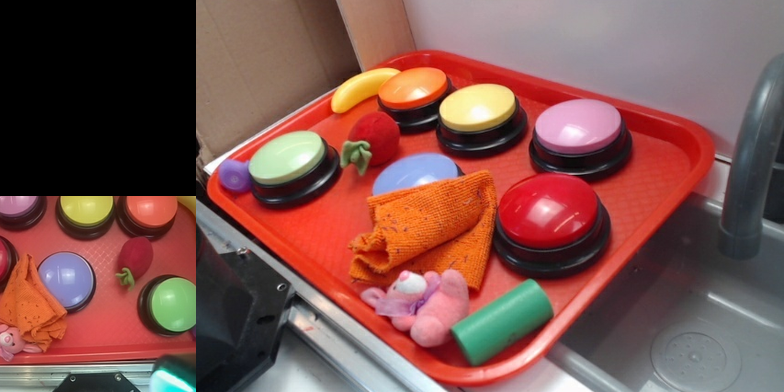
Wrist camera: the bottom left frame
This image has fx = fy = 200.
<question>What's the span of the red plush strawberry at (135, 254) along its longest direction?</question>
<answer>6.2 centimetres.</answer>
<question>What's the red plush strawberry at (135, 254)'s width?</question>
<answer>4.3 centimetres.</answer>
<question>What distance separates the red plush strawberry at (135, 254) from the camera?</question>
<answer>25.7 centimetres.</answer>
